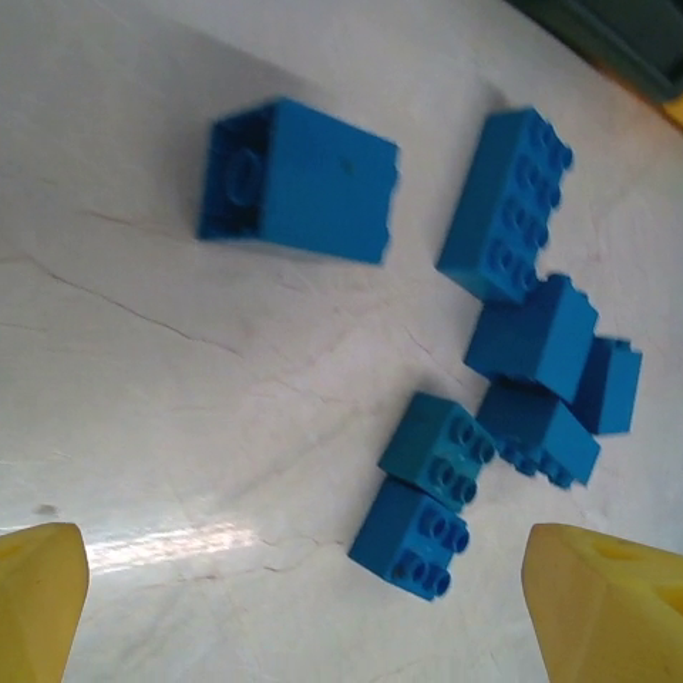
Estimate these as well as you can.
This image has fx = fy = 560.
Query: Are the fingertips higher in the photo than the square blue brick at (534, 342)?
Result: no
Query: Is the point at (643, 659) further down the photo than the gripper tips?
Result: yes
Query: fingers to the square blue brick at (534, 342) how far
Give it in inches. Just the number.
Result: 5.6
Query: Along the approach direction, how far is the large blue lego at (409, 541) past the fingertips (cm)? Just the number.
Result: 7.1
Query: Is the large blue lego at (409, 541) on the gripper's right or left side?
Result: right
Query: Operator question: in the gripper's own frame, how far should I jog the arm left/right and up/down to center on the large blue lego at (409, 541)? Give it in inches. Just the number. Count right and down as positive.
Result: 1.4, 2.7
